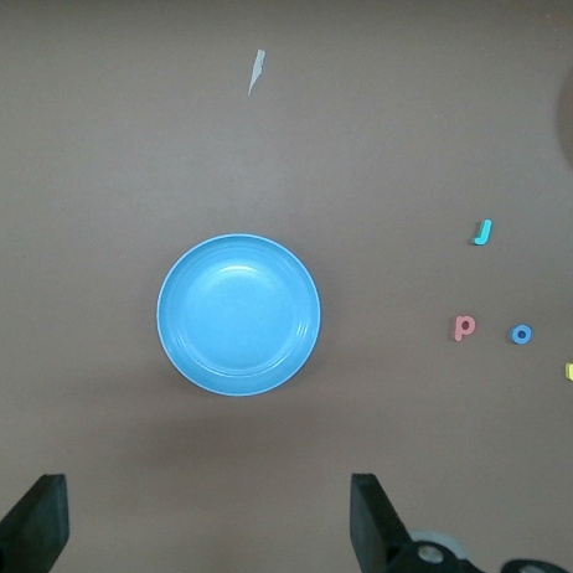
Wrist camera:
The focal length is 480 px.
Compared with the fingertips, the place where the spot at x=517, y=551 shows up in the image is lower.
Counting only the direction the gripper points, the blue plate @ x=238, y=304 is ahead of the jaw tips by 44 centimeters.
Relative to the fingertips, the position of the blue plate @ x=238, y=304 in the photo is higher.
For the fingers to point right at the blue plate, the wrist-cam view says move up.
